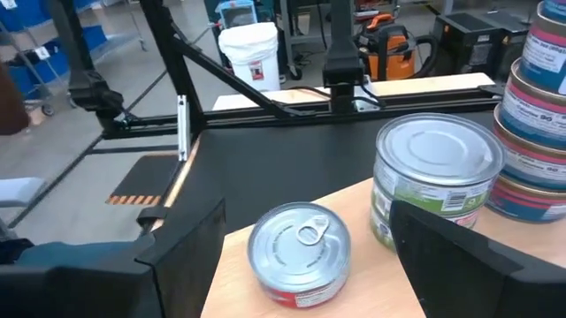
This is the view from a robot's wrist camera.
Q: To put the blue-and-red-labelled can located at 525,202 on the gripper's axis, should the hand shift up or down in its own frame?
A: down
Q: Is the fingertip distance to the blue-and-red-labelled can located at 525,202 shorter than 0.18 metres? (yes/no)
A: no
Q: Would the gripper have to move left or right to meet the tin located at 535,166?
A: right
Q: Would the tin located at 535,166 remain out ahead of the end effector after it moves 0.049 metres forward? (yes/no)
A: yes
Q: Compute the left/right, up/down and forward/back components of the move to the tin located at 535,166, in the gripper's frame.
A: right: 0.185 metres, then down: 0.025 metres, then forward: 0.108 metres
